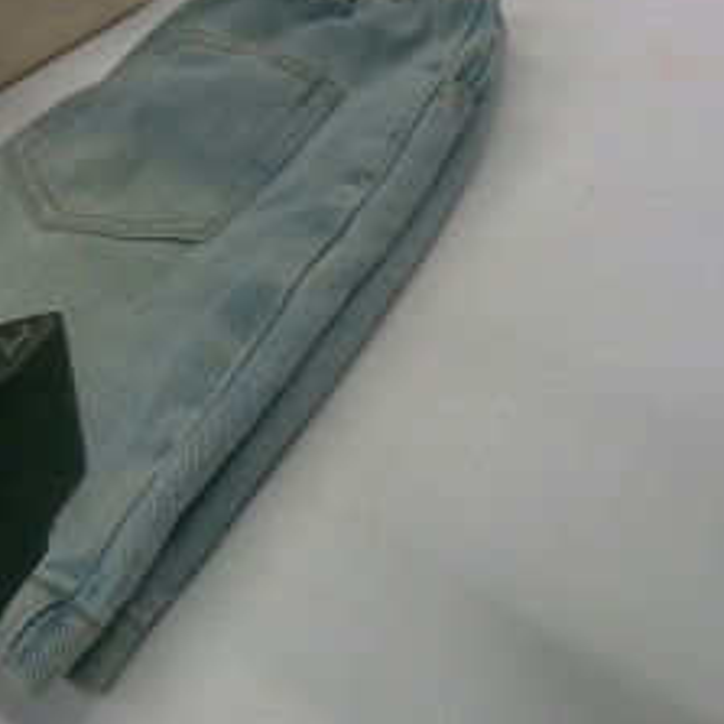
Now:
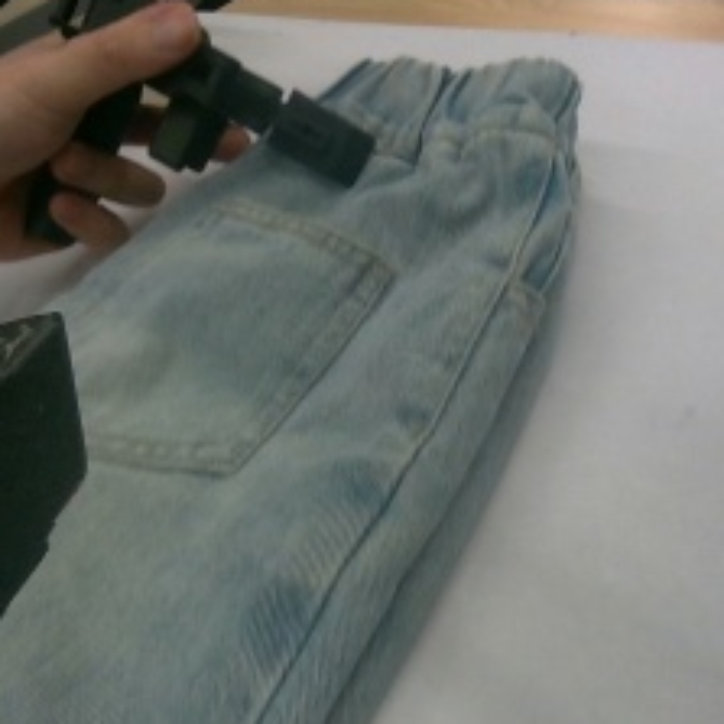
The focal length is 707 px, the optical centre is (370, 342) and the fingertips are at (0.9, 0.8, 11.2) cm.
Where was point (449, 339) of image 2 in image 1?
[391, 121]
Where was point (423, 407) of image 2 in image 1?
[369, 170]
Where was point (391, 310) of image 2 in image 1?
[340, 117]
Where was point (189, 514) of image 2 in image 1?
[168, 270]
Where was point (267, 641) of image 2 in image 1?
[235, 340]
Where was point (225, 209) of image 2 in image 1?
[182, 36]
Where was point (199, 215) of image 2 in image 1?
[158, 44]
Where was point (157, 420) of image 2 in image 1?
[135, 206]
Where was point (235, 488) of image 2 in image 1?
[206, 250]
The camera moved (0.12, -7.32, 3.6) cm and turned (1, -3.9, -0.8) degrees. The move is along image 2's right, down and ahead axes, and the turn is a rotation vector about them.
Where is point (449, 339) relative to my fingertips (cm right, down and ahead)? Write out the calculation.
Same point in image 1: (391, 121)
Lens distortion: small
With the camera's turn undone = (391, 121) rotated by (-1, 3.9, 0.8) degrees = (442, 134)
Parallax in y = 134 − 339 = -205 px
Pixels from centre = 134 − 342 = -208 px
Depth = (focal length × move down − pixels from centre × move ahead) / parallax = (707 × (-7.32) − (-208) × 3.6) / (-205) = (-5175.24 − (-748.8)) / (-205) = -4426.44 / (-205) = 21.6 cm
Right of the camera = (x − centre x) × depth / focal length = (449 − 370) × 21.6 / 707 = 2.4 cm
Down from the camera = (y − centre y) × depth / focal length = (339 − 342) × 21.6 / 707 = -0.1 cm
Offset = (right, down, depth) − fingertips = (2.4, -0.1, 21.6) − (0.9, 0.8, 11.2) = (1.5, -0.9, 10.4) cm
Between the fingers? no
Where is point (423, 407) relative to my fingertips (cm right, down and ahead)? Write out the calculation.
Same point in image 1: (369, 170)
Lens distortion: small
With the camera's turn undone = (369, 170) rotated by (-1, 3.9, 0.8) degrees = (419, 183)
Parallax in y = 183 − 407 = -224 px
Pixels from centre = 183 − 342 = -159 px
Depth = (focal length × move down − pixels from centre × move ahead) / parallax = (707 × (-7.32) − (-159) × 3.6) / (-224) = (-5175.24 − (-572.4)) / (-224) = -4602.84 / (-224) = 20.5 cm
Right of the camera = (x − centre x) × depth / focal length = (423 − 370) × 20.5 / 707 = 1.5 cm
Down from the camera = (y − centre y) × depth / focal length = (407 − 342) × 20.5 / 707 = 1.9 cm
Offset = (right, down, depth) − fingertips = (1.5, 1.9, 20.5) − (0.9, 0.8, 11.2) = (0.6, 1.1, 9.3) cm
Between the fingers? no
